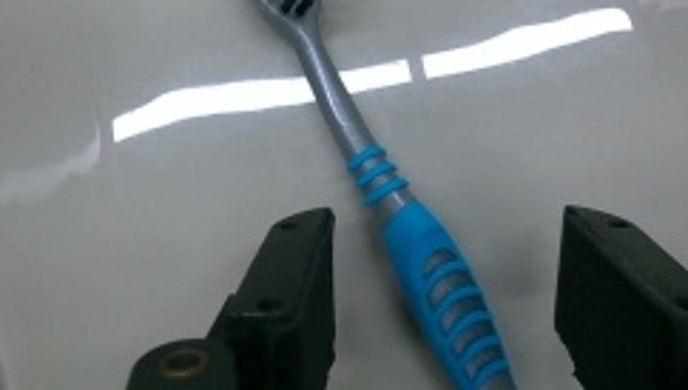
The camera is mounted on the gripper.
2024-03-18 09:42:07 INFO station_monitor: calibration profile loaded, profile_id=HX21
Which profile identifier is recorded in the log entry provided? HX21
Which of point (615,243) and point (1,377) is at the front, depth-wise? point (615,243)
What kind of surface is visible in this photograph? The surface is smooth, glossy and pale grey.
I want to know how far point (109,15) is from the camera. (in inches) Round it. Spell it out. five inches
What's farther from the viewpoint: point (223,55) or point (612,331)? point (223,55)
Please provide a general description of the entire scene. A grey tool with a ribbed blue grip lies diagonally on a smooth, pale surface. Two black gripper fingers extend into view from the lower part of the image, one on either side of the handle. Bright bands of reflected light cross the surface behind the tool.
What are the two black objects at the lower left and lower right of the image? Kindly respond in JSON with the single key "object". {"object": "gripper fingers"}
